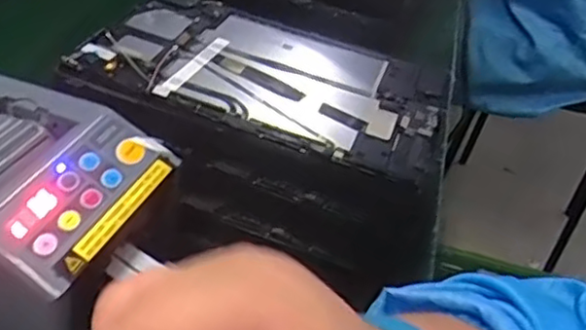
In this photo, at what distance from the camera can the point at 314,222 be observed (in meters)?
0.402

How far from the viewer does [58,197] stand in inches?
11.64

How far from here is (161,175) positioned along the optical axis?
0.330 metres

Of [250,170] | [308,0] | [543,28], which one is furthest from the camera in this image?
[543,28]

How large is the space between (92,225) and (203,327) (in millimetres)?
145

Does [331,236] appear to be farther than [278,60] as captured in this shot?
No

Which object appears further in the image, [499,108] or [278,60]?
[499,108]

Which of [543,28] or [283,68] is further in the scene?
[543,28]

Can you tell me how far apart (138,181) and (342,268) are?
151 millimetres

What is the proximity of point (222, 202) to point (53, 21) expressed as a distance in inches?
32.69

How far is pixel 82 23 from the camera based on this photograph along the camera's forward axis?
1.012 meters

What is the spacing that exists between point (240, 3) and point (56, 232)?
50.7 cm

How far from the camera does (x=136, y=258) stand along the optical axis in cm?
32.7

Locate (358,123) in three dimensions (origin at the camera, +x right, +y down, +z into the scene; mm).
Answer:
(41, -27, 421)

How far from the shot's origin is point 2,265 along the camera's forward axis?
0.273m

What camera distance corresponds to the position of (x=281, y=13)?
732mm

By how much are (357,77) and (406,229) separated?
0.409 feet

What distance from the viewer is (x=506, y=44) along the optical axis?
118.9 cm

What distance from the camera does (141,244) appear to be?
0.332 m

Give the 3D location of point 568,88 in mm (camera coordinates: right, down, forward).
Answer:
(487, -137, 1212)

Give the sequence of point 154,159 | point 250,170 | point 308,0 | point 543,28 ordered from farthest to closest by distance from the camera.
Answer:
1. point 543,28
2. point 308,0
3. point 250,170
4. point 154,159

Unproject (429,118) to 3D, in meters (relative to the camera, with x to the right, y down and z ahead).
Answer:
(0.088, -0.031, 0.438)

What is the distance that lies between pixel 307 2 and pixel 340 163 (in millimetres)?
385
